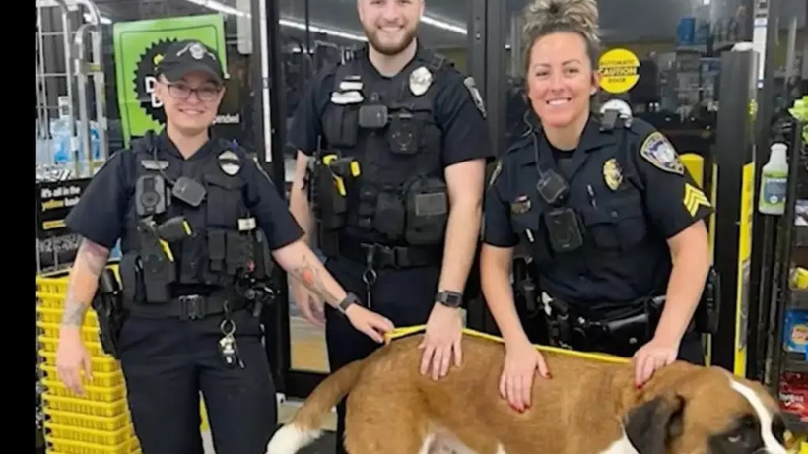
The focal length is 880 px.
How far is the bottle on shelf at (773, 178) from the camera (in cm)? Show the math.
Opposite edges: (778, 142), (771, 215)
Actual size ≈ 29.5 cm
Size in the image = √((778 − 771)² + (215 − 142)²) = 73 px
Depth = focal length × actual size ÷ size in the image = 880 × 29.5 ÷ 73 = 355.6 cm
